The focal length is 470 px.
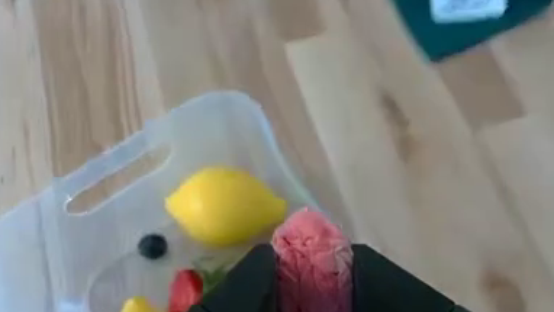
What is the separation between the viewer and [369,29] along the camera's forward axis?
325 mm

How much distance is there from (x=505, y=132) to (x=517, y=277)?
8.9 cm

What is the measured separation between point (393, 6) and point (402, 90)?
69mm

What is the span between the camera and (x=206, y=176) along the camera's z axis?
240mm

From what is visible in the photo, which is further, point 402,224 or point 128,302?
point 402,224

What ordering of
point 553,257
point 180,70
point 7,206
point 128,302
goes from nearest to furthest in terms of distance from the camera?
point 128,302 < point 553,257 < point 7,206 < point 180,70

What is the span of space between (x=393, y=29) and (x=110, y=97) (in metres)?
0.194

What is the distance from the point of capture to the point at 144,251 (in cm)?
25.5

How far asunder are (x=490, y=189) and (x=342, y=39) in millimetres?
136

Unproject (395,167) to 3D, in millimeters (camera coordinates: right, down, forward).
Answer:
(70, 7, 281)

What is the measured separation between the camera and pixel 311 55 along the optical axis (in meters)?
0.318

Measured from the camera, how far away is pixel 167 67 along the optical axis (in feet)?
1.045

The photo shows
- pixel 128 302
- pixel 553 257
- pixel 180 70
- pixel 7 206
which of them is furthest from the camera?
pixel 180 70

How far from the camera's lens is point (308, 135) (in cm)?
29.2

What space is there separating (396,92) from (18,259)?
0.249m

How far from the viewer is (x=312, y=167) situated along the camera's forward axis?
0.927 feet

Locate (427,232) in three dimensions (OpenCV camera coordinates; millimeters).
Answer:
(85, 44, 263)

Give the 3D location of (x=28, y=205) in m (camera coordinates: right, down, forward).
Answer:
(-0.149, 0.030, 0.278)

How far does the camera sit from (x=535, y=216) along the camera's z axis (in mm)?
265

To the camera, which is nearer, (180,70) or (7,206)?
(7,206)

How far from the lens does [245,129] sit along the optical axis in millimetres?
296

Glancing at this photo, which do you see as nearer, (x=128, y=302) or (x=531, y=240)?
(x=128, y=302)

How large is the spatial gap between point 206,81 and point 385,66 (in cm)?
11.7
